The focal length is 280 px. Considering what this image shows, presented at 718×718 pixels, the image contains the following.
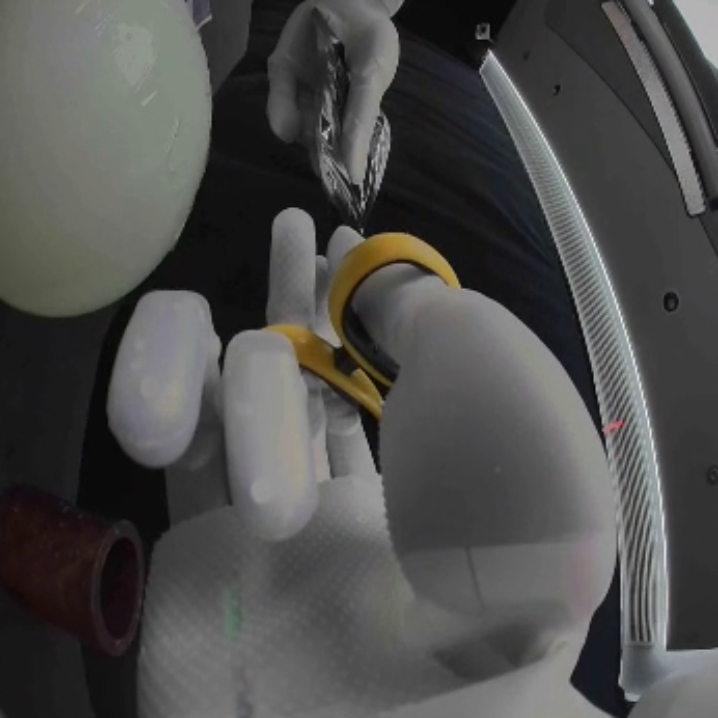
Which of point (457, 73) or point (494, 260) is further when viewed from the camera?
point (457, 73)

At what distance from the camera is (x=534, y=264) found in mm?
1179

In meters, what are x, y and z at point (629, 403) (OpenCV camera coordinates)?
(1.225, 0.183, 0.901)

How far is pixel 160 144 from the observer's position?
3.53 inches

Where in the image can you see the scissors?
(380, 312)

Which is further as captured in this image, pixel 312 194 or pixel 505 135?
pixel 505 135

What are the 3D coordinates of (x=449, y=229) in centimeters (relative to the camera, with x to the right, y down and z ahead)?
(34.9, -40.6, 101.0)

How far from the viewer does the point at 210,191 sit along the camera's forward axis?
2.243ft

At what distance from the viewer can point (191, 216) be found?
641 millimetres

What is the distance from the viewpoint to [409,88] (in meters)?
1.314

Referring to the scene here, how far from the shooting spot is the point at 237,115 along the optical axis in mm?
816

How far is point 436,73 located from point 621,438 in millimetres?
2169

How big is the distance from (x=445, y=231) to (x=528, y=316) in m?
0.458

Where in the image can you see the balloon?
(77, 117)

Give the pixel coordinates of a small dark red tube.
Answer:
[67, 571]

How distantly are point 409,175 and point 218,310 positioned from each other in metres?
0.846

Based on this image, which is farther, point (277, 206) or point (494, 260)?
point (494, 260)

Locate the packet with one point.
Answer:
(378, 162)

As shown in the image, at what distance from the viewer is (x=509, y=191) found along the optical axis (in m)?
1.312

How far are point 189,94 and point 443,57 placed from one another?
2726 millimetres

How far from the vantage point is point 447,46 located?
1.872 m
